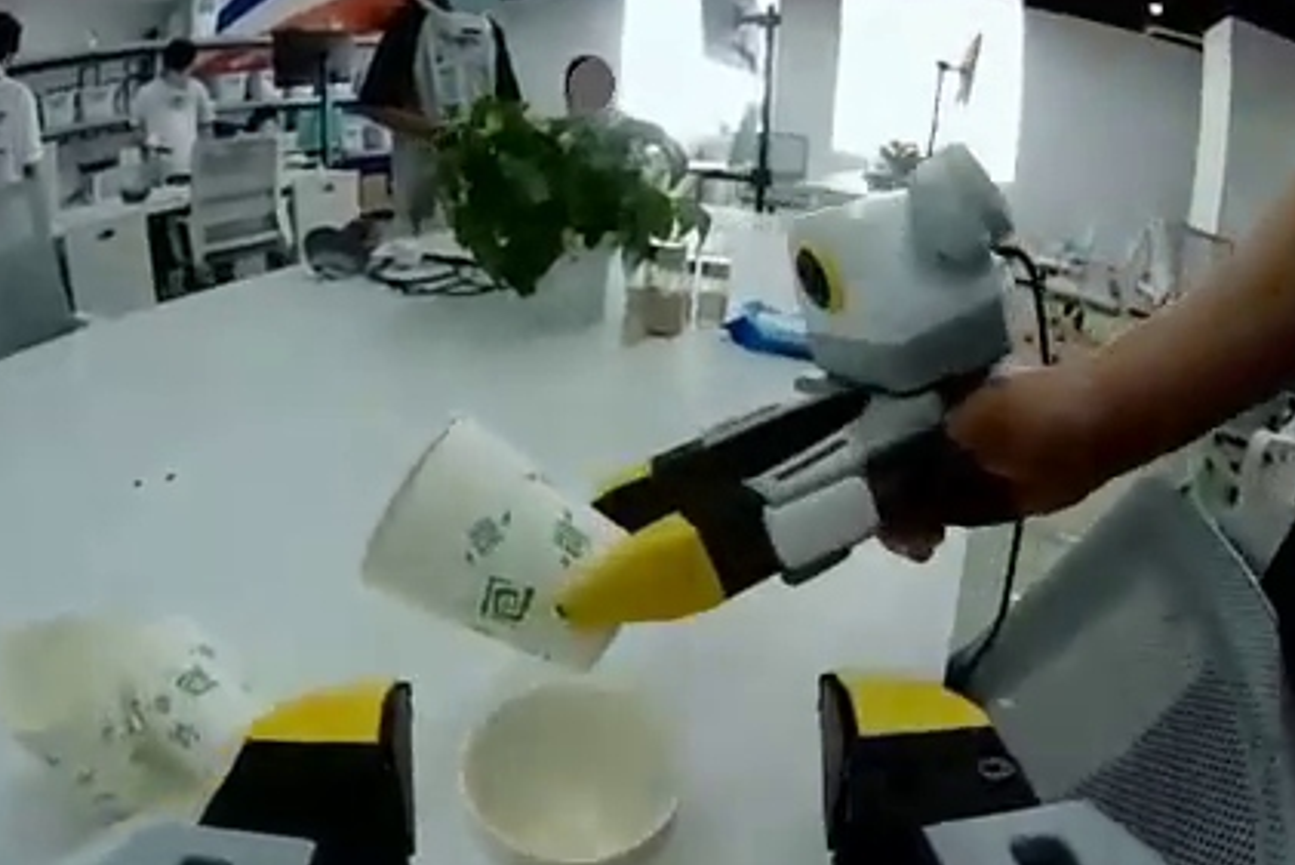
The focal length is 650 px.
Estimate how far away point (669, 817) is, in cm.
16.8
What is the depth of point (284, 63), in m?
3.393
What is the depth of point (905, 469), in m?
0.187
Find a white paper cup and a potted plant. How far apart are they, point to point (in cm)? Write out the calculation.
White paper cup: pixel (567, 771), depth ≈ 20.1 cm
Potted plant: pixel (545, 195), depth ≈ 76.6 cm
Offset in the image plane ≈ 36.6 cm
Depth offset = 76.6 - 20.1 = 56.5 cm
Total distance = √(offset in the image plane² + depth offset²) = √(36.6² + 56.5²) = 67.3 cm
